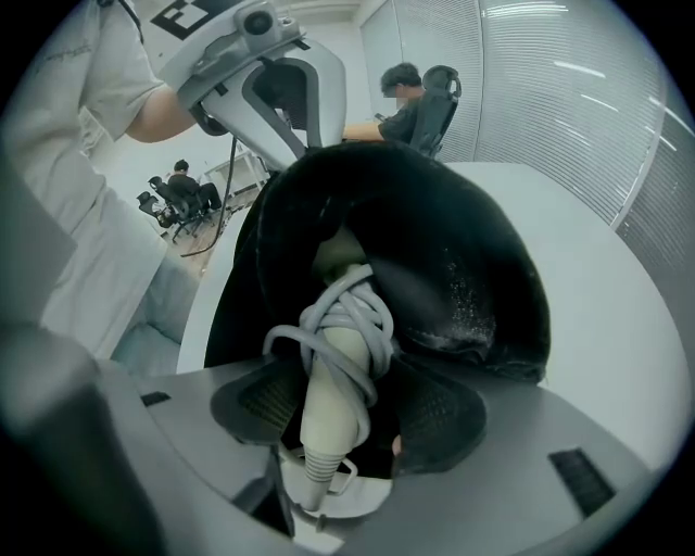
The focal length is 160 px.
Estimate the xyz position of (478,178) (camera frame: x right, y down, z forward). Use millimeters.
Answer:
(276, -211, 274)

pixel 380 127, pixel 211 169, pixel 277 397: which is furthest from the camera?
pixel 211 169

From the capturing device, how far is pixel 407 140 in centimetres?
72.0

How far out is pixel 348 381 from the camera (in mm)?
75

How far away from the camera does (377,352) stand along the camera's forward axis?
84 mm

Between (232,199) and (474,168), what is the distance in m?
3.386

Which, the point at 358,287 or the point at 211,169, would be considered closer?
the point at 358,287

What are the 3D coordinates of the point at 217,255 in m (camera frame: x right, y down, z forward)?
(-0.224, -0.034, 0.233)

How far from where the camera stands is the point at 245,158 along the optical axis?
77.59 inches

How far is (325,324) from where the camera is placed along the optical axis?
88 millimetres

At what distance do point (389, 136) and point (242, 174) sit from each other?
2.766 metres

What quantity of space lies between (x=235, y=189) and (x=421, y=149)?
312.5 centimetres

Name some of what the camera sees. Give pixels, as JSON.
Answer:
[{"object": "black bag", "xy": [463, 243]}, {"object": "grey cord", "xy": [340, 317]}]

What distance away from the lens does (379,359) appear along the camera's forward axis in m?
0.083

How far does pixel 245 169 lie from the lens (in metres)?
2.244

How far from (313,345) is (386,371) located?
43 mm

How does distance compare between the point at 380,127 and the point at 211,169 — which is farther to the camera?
the point at 211,169

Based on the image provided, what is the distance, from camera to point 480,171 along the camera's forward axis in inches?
11.81
